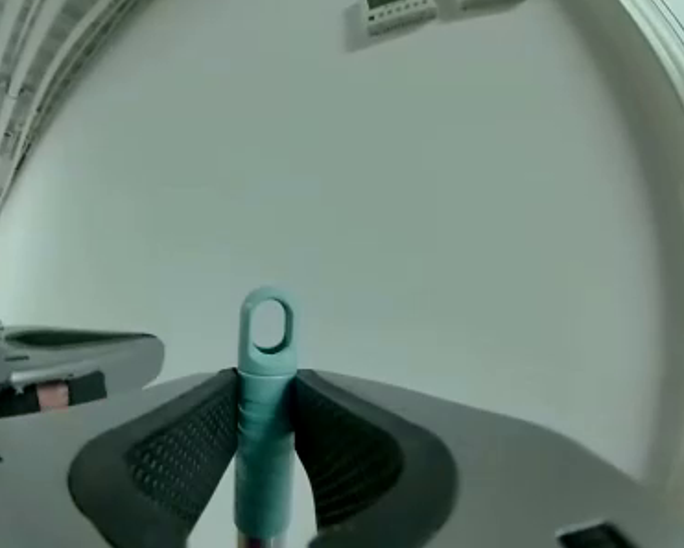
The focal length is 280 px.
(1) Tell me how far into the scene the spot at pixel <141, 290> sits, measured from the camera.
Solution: about 14.8 in
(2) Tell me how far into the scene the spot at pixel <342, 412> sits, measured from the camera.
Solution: about 3.3 in
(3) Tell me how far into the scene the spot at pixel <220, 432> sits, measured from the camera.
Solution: about 3.6 in
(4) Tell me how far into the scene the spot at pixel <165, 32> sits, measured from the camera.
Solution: about 19.2 in
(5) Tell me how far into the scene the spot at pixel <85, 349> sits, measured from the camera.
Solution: about 3.7 in
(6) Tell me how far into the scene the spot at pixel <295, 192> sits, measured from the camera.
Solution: about 11.4 in
